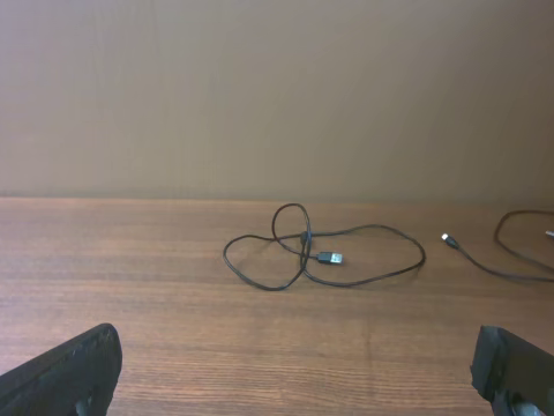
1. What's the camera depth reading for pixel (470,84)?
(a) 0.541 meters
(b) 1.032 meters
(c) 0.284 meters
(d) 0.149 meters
a
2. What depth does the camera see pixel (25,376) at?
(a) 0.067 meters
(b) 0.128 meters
a
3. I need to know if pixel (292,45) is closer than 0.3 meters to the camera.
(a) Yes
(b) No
b
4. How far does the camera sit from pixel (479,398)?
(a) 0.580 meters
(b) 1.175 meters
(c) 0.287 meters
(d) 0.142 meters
c
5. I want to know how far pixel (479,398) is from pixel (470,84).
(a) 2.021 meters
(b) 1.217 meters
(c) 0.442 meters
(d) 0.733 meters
c
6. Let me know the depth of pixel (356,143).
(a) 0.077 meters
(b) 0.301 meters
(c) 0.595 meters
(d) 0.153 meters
c
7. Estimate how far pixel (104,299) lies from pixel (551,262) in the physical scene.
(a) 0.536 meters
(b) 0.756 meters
a
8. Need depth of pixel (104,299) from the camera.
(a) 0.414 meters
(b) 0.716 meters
a
